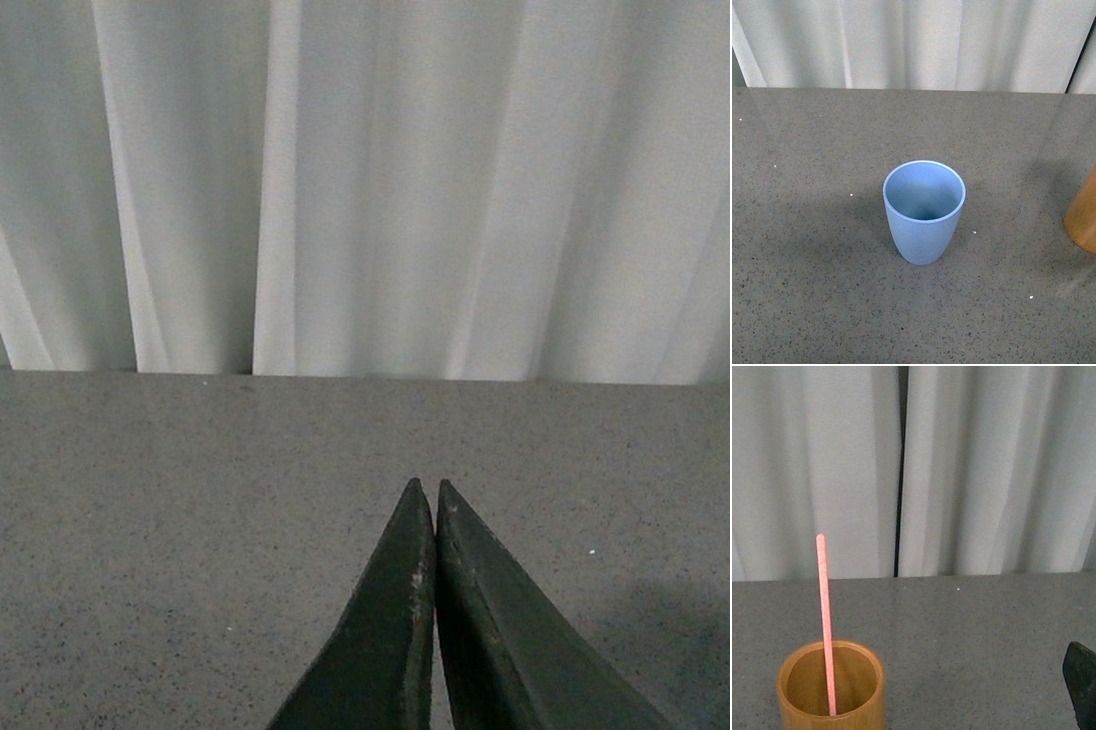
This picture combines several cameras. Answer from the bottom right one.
The approach depth from the fingertips to the chopstick at pixel (826, 619) is about 7.3 in.
